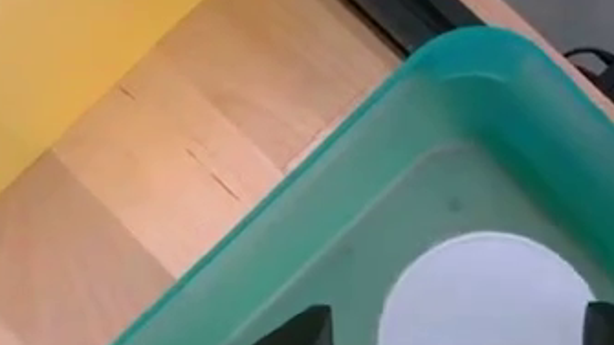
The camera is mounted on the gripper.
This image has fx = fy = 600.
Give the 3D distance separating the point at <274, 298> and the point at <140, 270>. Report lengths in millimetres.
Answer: ~44 mm
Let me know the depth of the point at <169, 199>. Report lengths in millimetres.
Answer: About 200 mm from the camera.
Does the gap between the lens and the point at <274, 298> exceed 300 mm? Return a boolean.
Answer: false
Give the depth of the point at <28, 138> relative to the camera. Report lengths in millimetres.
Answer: Around 196 mm.
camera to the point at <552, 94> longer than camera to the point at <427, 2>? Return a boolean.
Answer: false
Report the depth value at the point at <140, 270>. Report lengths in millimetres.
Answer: Maybe 197 mm.
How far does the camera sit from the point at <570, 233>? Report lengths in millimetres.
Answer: Maybe 172 mm.
